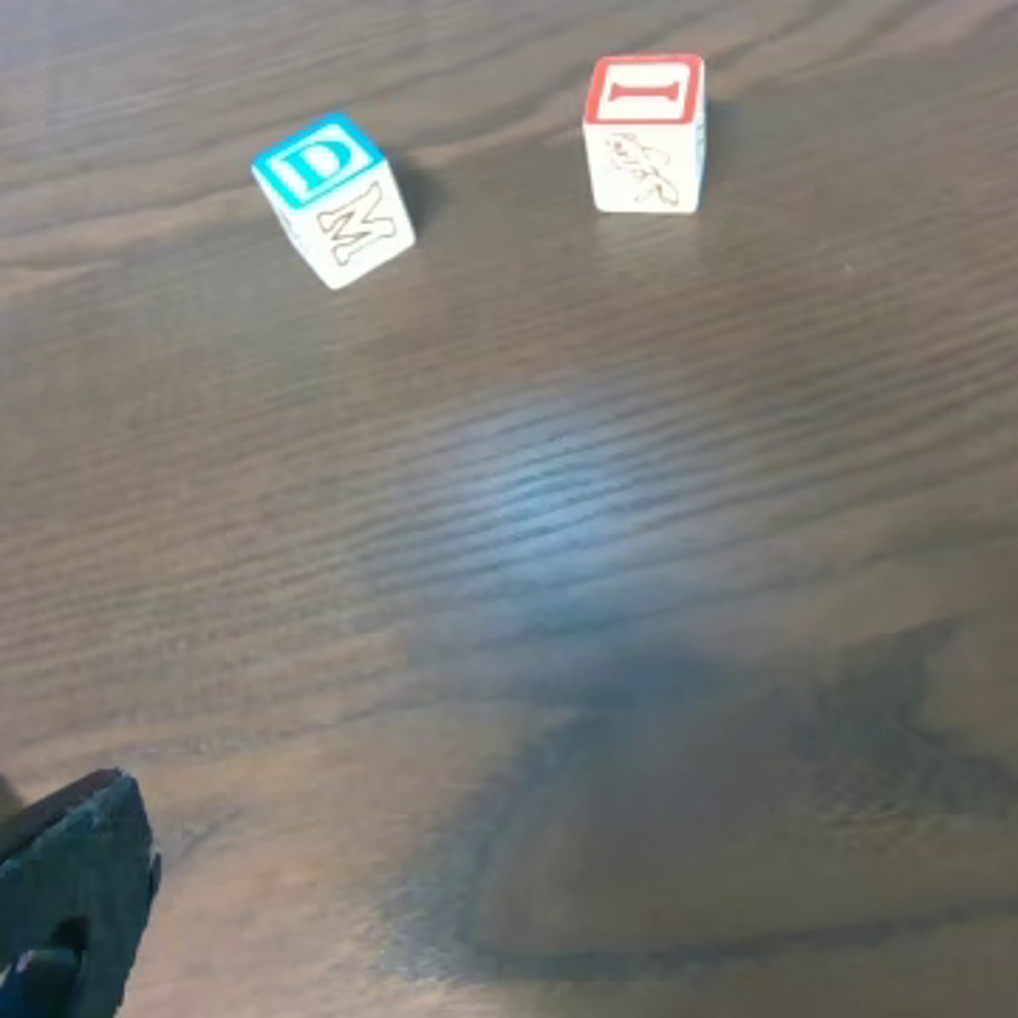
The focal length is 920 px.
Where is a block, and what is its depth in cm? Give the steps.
Position in the image: (320, 171)
Edges: (287, 228), (389, 168)
Apparent span = sqrt((389 - 287)^2 + (228 - 168)^2) = 118 px
True span ≈ 3.2 cm
Depth = focal length * true span / apparent span = 920 * 3.2 / 118 = 24.9 cm
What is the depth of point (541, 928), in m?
0.174
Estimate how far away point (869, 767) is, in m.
0.181
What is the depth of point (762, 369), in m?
0.231
